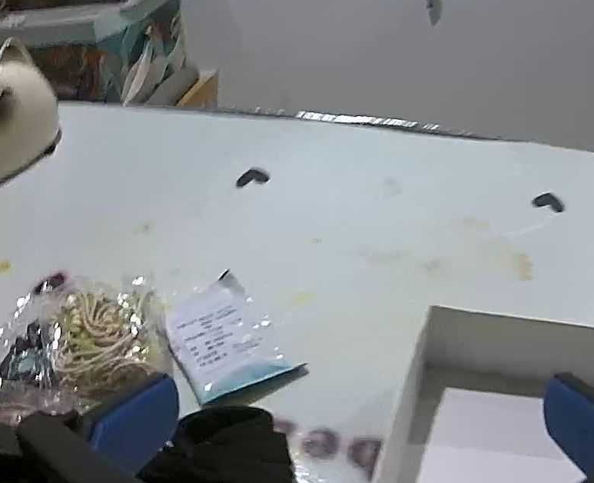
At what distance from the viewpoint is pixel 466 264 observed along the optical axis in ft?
1.31

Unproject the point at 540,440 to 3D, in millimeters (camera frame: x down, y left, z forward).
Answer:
(111, -132, 283)

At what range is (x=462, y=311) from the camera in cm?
29.9

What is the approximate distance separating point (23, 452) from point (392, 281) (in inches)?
12.93

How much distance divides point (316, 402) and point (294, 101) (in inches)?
40.03

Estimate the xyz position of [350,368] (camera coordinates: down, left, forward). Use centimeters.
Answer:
(7.6, -3.1, 33.9)

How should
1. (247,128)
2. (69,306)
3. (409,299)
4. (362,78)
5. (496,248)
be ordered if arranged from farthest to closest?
(362,78), (247,128), (496,248), (409,299), (69,306)

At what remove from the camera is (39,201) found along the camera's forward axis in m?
0.51

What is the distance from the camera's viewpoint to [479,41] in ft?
3.41

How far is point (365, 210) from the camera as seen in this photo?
45.7cm

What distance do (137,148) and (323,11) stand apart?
0.70 meters

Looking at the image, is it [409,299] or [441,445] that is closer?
[441,445]

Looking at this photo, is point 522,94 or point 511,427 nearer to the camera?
point 511,427

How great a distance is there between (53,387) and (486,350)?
0.834 feet

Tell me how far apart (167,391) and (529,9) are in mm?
1070

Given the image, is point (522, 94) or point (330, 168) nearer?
point (330, 168)

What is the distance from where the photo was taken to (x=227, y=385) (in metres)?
0.32

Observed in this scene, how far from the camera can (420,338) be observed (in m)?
0.29

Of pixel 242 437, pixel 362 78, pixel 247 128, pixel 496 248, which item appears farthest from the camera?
pixel 362 78

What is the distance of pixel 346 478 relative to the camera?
0.929 feet

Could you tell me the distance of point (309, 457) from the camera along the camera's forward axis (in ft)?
0.97

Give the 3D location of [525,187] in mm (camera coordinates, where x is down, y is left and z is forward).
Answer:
(-47, -196, 465)

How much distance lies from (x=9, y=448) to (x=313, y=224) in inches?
14.55
